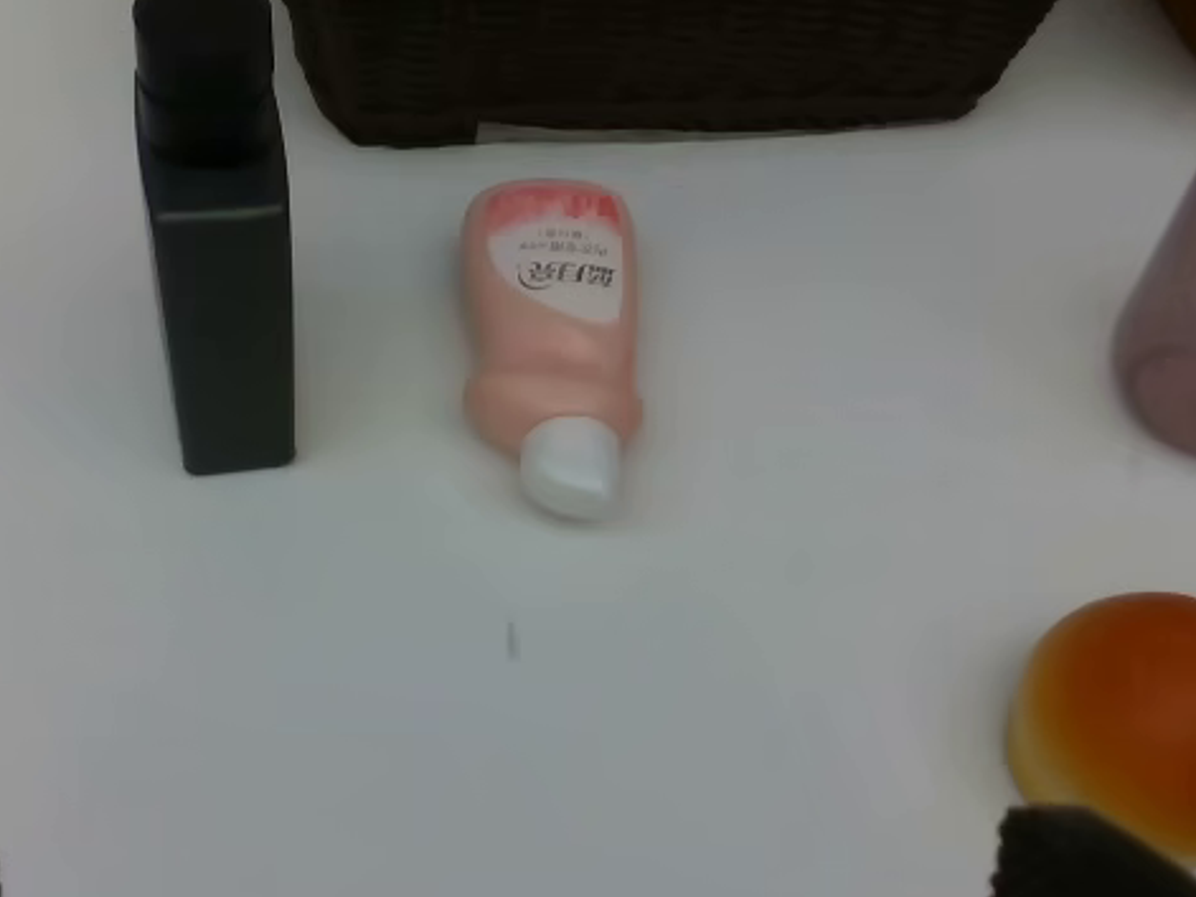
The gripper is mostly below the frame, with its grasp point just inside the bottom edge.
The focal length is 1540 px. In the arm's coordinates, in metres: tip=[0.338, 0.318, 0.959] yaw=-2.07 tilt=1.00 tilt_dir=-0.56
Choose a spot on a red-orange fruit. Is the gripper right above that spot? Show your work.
Red-orange fruit: pixel (1136, 682)
Where the gripper would land: below the image
Error right in the image ≈ 0.178 m
Error up in the image ≈ 0.123 m
Image right, in the arm's axes = (cos(yaw), sin(yaw)) = (cos(-2.07), sin(-2.07)) = (-0.479, -0.878)
Image up, in the arm's axes = (-sin(yaw), cos(yaw)) = (0.878, -0.479)
Move = error right × image right + error up × image up = 0.178 × (-0.479, -0.878) + 0.123 × (0.878, -0.479) = (0.023, -0.215) m
Target = tip + move = (0.338, 0.318) + (0.023, -0.215) = (0.361, 0.103) m
Length of the move = √(0.023² + (-0.215)²) = 0.216 m
Lined up (within 0.02 m)? 0.216 ≥ 0.02, so no
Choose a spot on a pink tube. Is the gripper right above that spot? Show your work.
Pink tube: pixel (557, 341)
Where the gripper would land: below the image
Error right in the image ≈ 0.050 m
Error up in the image ≈ 0.241 m
Image right, in the arm's axes = (cos(yaw), sin(yaw)) = (cos(-2.07), sin(-2.07)) = (-0.479, -0.878)
Image up, in the arm's axes = (-sin(yaw), cos(yaw)) = (0.878, -0.479)
Move = error right × image right + error up × image up = 0.050 × (-0.479, -0.878) + 0.241 × (0.878, -0.479) = (0.188, -0.159) m
Target = tip + move = (0.338, 0.318) + (0.188, -0.159) = (0.526, 0.159) m
Length of the move = √(0.188² + (-0.159)²) = 0.246 m
Lined up (within 0.02 m)? 0.246 ≥ 0.02, so no
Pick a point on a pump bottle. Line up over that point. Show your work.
Pump bottle: pixel (214, 250)
Where the gripper would land: below the image
Error right in the image ≈ -0.044 m
Error up in the image ≈ 0.215 m
Image right, in the arm's axes = (cos(yaw), sin(yaw)) = (cos(-2.07), sin(-2.07)) = (-0.479, -0.878)
Image up, in the arm's axes = (-sin(yaw), cos(yaw)) = (0.878, -0.479)
Move = error right × image right + error up × image up = -0.044 × (-0.479, -0.878) + 0.215 × (0.878, -0.479) = (0.210, -0.064) m
Target = tip + move = (0.338, 0.318) + (0.210, -0.064) = (0.548, 0.254) m
Length of the move = √(0.210² + (-0.064)²) = 0.220 m
Lined up before the move (within 0.02 m)? 0.220 ≥ 0.02, so no
